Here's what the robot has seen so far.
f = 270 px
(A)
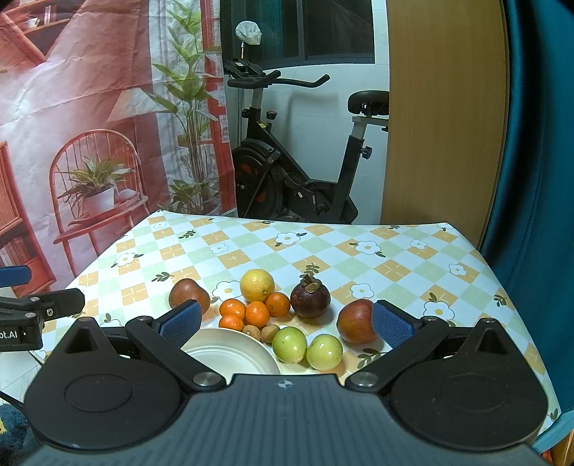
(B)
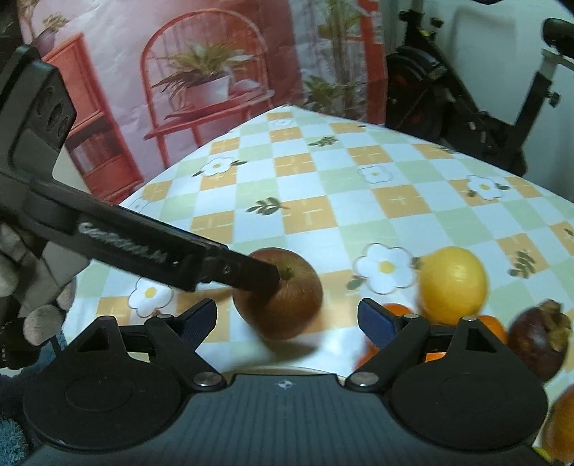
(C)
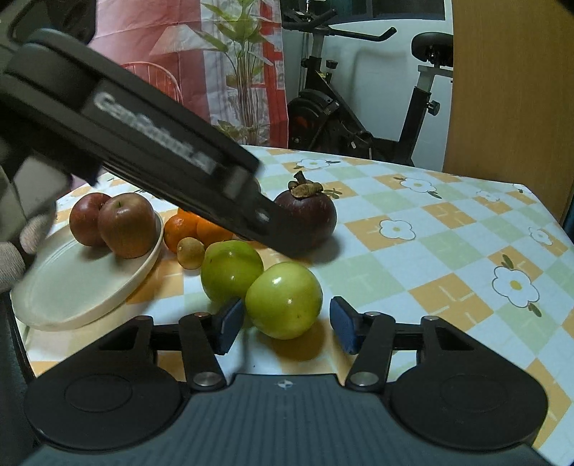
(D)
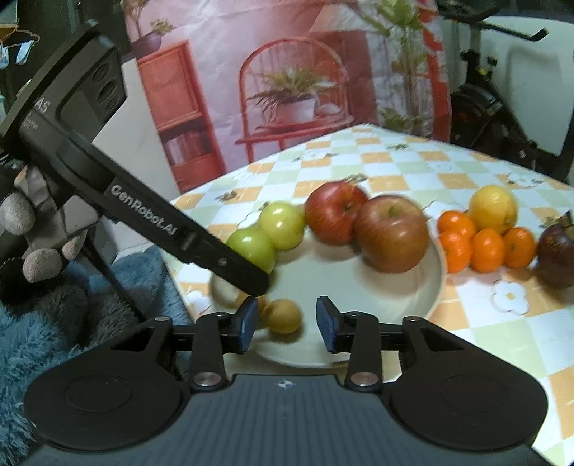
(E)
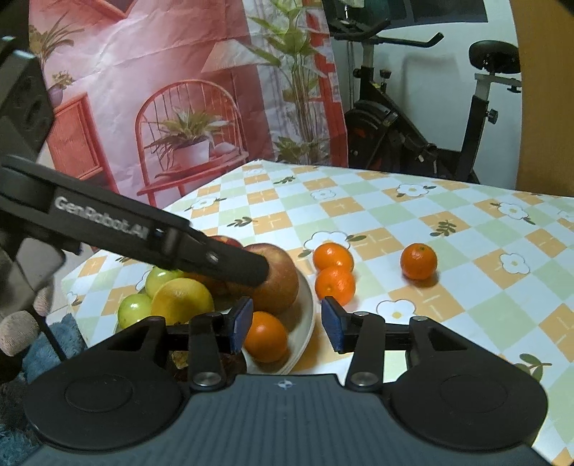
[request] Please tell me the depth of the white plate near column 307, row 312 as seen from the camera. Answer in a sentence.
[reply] In camera coordinates, the white plate near column 307, row 312 has a depth of 8.4 inches.
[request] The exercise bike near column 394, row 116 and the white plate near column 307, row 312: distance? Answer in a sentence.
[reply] The straight-line distance between the exercise bike near column 394, row 116 and the white plate near column 307, row 312 is 44.0 inches.
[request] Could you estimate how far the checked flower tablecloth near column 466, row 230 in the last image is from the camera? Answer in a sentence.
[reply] The camera sees the checked flower tablecloth near column 466, row 230 in the last image at a depth of 11.5 inches.
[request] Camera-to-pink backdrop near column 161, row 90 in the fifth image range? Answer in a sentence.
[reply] The pink backdrop near column 161, row 90 in the fifth image sits 30.6 inches from the camera.
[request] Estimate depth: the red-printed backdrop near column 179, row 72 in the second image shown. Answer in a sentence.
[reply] The red-printed backdrop near column 179, row 72 in the second image shown appears at a camera distance of 26.3 inches.
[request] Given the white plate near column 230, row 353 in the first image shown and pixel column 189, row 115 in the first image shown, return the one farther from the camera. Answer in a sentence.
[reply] Measured from the camera, the farther of the white plate near column 230, row 353 in the first image shown and pixel column 189, row 115 in the first image shown is pixel column 189, row 115 in the first image shown.
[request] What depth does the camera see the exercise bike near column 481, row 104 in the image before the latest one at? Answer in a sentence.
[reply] The z-distance from the camera to the exercise bike near column 481, row 104 in the image before the latest one is 32.4 inches.
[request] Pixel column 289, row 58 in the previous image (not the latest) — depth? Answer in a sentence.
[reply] The estimated depth of pixel column 289, row 58 in the previous image (not the latest) from the camera is 31.7 inches.
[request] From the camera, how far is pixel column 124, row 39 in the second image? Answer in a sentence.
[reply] The camera sees pixel column 124, row 39 in the second image at a depth of 20.3 inches.
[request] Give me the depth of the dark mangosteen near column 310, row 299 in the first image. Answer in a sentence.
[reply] The dark mangosteen near column 310, row 299 in the first image has a depth from the camera of 14.7 inches.
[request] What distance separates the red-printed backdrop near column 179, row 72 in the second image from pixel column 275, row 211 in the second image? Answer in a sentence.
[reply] The 3D distance between the red-printed backdrop near column 179, row 72 in the second image and pixel column 275, row 211 in the second image comes to 26.8 inches.
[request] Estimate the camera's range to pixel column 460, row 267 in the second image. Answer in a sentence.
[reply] The camera's distance to pixel column 460, row 267 in the second image comes out to 6.0 inches.
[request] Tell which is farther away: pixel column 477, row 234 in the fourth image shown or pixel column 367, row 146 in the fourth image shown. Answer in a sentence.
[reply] Of pixel column 477, row 234 in the fourth image shown and pixel column 367, row 146 in the fourth image shown, the camera is farther from pixel column 367, row 146 in the fourth image shown.
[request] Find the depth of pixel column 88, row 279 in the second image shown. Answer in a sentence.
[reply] Pixel column 88, row 279 in the second image shown sits 10.8 inches from the camera.
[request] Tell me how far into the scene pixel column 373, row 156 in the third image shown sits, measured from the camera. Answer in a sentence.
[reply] The depth of pixel column 373, row 156 in the third image shown is 39.1 inches.
